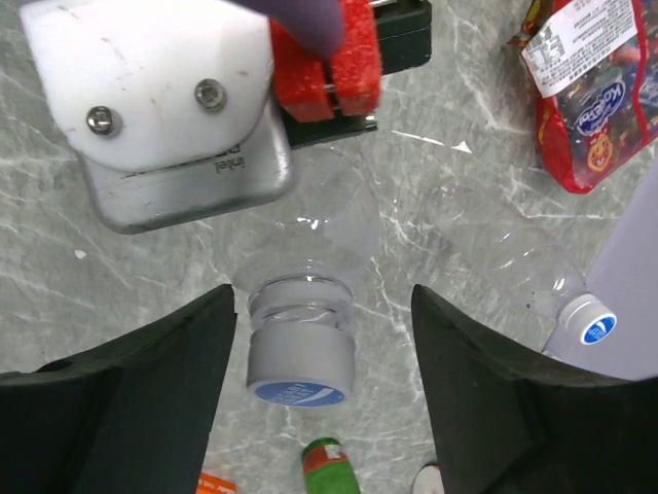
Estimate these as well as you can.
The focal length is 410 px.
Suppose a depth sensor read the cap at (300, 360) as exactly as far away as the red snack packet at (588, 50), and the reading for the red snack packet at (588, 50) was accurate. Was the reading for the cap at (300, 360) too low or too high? too high
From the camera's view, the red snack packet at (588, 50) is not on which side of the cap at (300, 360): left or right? left
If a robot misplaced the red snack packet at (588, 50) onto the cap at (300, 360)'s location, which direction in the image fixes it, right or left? right
